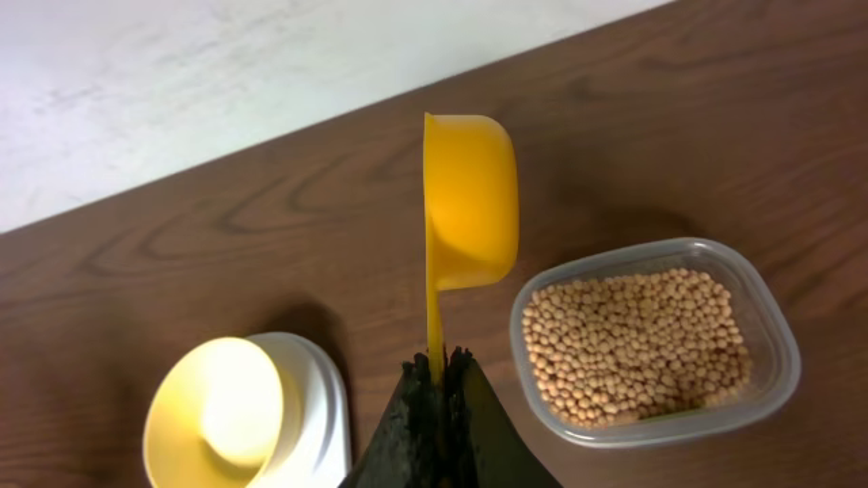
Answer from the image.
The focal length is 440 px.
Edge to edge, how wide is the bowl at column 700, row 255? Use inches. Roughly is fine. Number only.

6

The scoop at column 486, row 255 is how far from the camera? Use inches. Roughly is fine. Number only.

4

